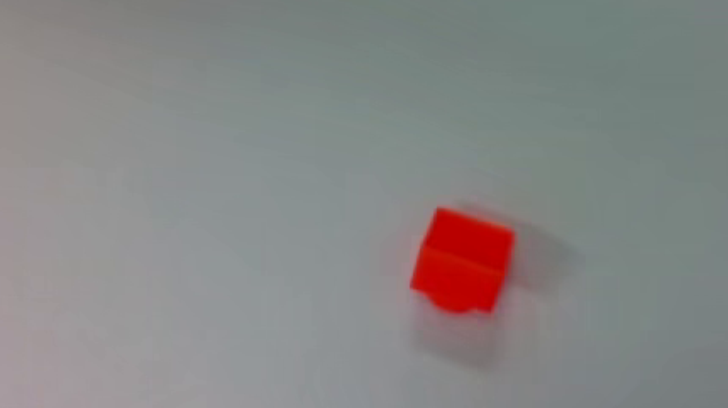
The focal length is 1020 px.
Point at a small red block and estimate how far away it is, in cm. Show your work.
Location: (461, 271)
Edges: (448, 311), (477, 219)
Apparent span = √((477 − 448)² + (311 − 219)²) = 96 px
Actual span ≈ 1.7 cm
Depth = focal length × actual span ÷ apparent span = 1020 × 1.7 ÷ 96 = 18.1 cm
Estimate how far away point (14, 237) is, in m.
0.188
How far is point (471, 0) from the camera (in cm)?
20.1
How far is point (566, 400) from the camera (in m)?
0.187
